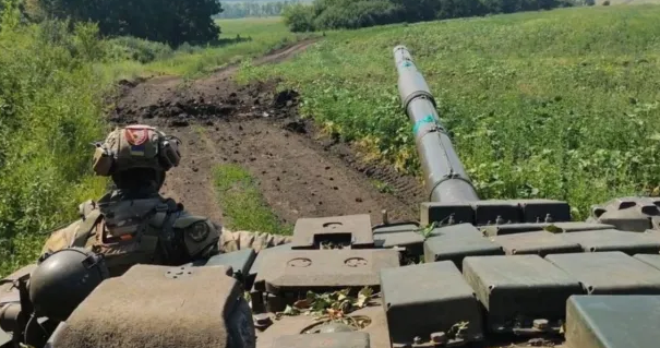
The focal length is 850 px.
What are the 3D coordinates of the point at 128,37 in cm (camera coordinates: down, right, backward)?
(-886, -1311, -5495)

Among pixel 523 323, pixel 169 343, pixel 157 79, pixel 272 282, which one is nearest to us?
pixel 169 343

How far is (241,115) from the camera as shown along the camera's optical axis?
24.1 meters

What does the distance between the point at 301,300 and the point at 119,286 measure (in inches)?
53.2

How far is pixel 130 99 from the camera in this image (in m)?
28.4

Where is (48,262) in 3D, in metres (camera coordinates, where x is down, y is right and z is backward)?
(0.42, -1.33, -4.00)

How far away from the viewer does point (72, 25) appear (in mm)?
56510

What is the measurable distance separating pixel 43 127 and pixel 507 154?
8258mm

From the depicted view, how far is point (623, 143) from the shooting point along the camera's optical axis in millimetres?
13517

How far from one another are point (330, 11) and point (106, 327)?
250 ft

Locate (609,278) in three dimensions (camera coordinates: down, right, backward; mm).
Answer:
(409, 1090, -3317)

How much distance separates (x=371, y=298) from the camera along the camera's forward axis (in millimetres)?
4183

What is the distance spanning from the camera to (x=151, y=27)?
212ft

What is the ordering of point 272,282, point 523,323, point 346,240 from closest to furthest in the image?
point 523,323 < point 272,282 < point 346,240

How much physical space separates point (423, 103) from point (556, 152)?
4.10 m

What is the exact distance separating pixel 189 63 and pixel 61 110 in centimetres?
2836

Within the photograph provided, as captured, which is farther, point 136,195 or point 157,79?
point 157,79

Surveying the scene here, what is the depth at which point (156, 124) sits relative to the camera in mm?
22901

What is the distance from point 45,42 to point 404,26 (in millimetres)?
35593

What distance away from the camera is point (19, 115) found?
55.0 feet

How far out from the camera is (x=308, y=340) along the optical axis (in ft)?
10.7

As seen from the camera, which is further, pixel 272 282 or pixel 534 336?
pixel 272 282

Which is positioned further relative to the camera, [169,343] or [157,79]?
[157,79]
